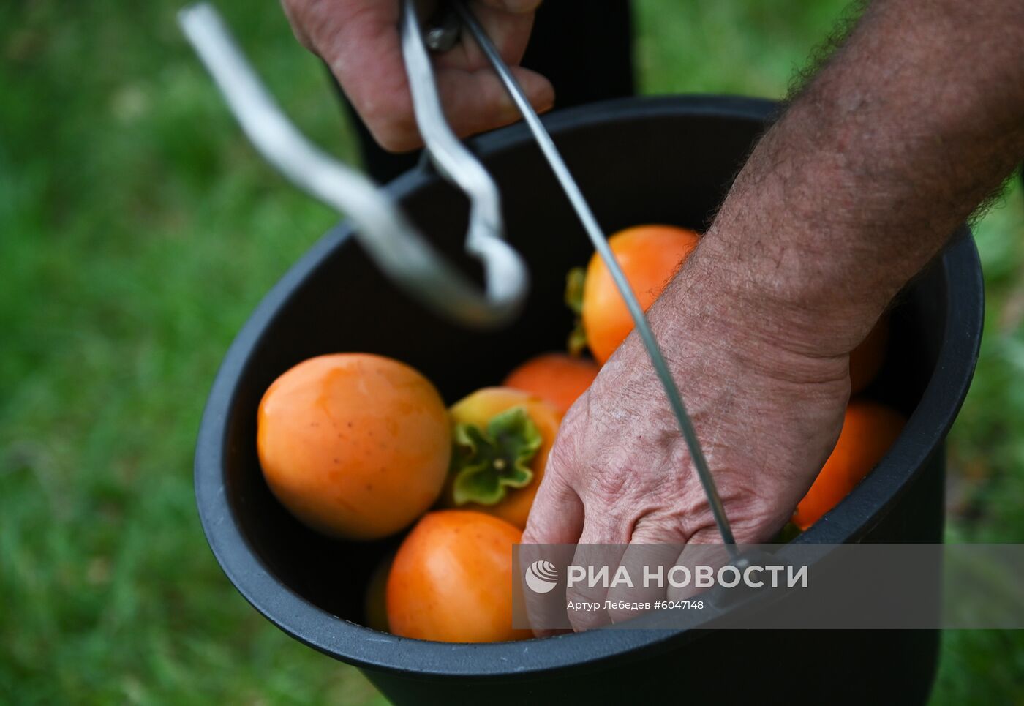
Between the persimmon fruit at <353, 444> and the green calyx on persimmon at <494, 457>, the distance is 2.6 inches.
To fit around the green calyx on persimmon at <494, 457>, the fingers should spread 1.7 inches.
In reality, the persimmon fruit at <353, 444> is 2.8 inches wide.
